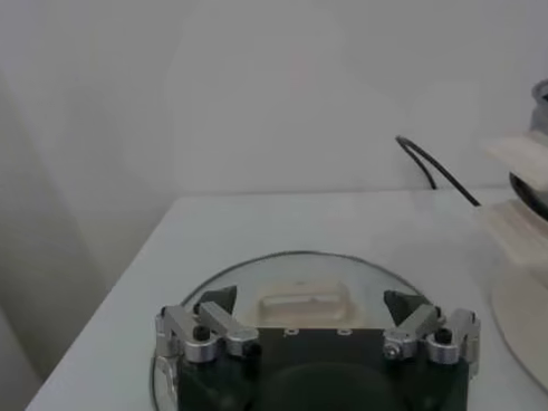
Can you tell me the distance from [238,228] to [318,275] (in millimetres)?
163

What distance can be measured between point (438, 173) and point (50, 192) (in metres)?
0.673

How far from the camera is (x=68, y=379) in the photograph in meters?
0.343

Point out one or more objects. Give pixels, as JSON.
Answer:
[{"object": "glass lid", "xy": [269, 279]}]

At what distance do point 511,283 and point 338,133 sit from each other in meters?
0.342

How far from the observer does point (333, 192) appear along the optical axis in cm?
62.8

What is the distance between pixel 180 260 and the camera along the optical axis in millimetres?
484

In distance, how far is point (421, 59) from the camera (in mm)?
524

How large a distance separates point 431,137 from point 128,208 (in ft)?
1.746

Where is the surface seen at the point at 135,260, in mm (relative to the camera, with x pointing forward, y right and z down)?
(495, -183, 73)

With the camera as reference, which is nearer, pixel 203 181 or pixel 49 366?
pixel 203 181

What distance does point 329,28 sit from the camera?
515mm

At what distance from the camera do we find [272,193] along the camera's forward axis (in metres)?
0.636

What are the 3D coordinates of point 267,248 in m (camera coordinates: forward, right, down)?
(0.491, -0.008, 0.057)

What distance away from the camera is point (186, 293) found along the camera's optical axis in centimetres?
42.8

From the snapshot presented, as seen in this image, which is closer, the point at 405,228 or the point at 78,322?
the point at 405,228

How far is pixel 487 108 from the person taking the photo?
1.808 feet

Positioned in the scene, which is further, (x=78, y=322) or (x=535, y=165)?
(x=78, y=322)
